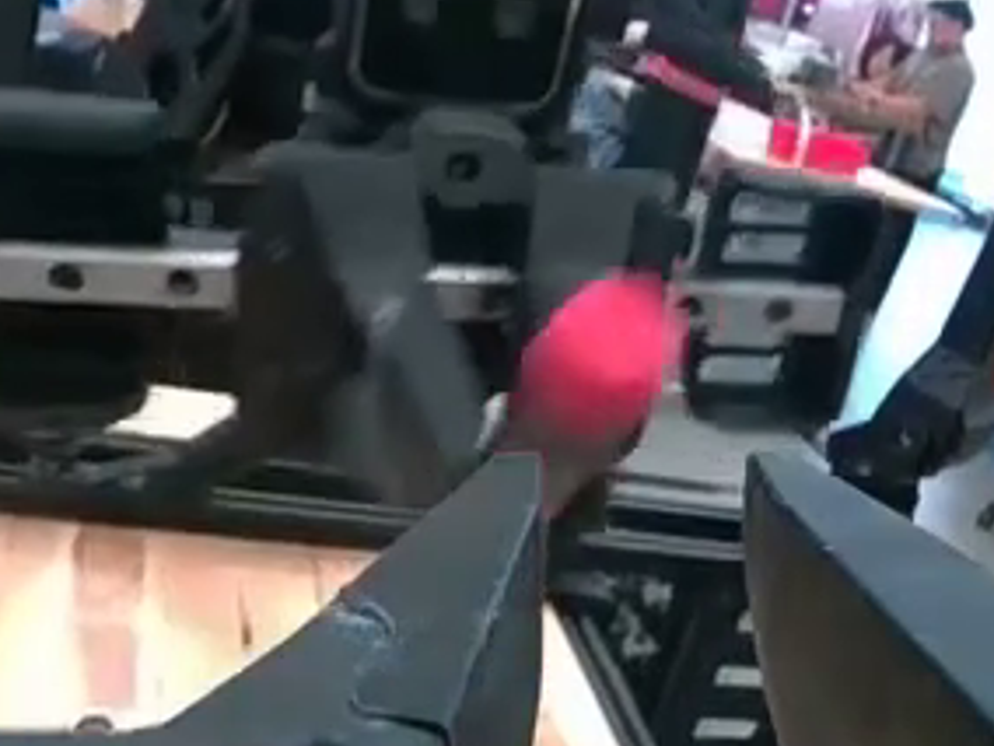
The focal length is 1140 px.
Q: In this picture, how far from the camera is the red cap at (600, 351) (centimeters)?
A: 12.0 centimeters.
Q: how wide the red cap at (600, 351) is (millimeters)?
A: Best guess: 14 millimeters.
